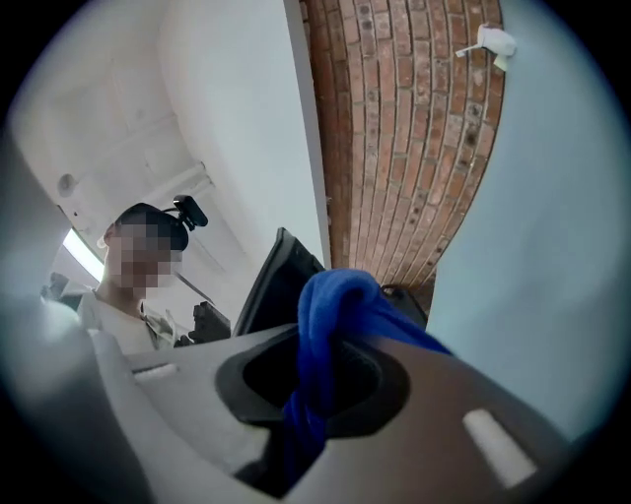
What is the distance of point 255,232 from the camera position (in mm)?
1542

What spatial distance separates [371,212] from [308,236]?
443 millimetres

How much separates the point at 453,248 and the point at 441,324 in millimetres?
340

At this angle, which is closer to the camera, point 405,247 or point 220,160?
point 405,247

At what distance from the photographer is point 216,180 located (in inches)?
49.90

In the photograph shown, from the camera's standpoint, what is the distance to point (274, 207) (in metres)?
0.998

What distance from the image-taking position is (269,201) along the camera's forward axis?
0.977m

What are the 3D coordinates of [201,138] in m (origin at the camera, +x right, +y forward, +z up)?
(-0.967, 0.889, 0.964)

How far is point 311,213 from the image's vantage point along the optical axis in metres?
0.821

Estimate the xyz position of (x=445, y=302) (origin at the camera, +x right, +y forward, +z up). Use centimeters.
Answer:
(46.8, 42.4, -18.4)

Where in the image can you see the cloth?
(331, 319)

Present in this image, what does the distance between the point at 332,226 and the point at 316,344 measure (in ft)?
3.094

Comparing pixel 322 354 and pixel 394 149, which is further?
pixel 394 149

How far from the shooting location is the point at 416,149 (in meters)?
0.425

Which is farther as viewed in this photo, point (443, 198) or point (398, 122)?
point (443, 198)

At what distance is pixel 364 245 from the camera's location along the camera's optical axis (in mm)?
938

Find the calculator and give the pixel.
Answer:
(281, 285)

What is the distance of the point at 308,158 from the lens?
58.5cm

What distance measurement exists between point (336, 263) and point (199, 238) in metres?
1.946
